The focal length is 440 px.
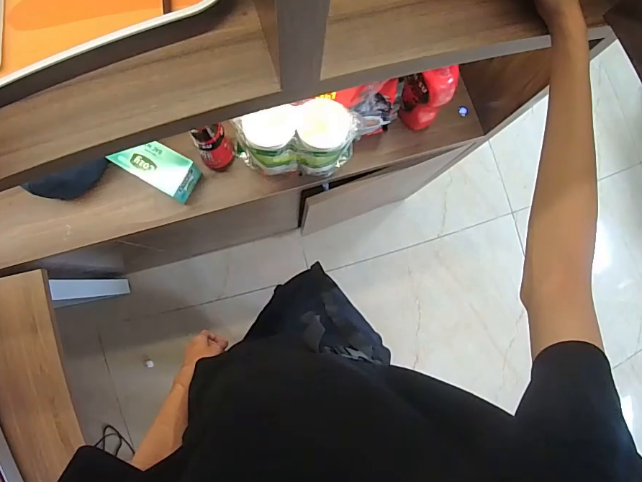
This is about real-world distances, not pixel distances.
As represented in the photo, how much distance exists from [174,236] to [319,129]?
2.827 feet

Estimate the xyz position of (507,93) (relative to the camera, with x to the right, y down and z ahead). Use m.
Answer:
(0.327, -0.244, 0.682)

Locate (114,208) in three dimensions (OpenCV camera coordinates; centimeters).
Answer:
(-37.7, -5.3, 74.3)

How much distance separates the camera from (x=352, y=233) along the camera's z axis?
5.095 ft

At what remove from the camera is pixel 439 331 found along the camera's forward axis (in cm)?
154.0

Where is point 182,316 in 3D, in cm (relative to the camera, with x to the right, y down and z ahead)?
(-48.3, 27.2, 149.0)

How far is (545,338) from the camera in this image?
326 mm

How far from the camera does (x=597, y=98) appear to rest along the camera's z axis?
5.526 ft

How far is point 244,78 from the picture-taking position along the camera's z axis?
1.099 ft

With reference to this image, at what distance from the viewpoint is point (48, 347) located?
703 mm

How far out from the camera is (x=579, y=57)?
0.328 m

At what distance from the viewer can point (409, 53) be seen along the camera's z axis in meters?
0.349

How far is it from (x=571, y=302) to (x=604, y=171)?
1.672 metres

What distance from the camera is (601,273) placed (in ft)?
5.218

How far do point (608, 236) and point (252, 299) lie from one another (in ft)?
4.890
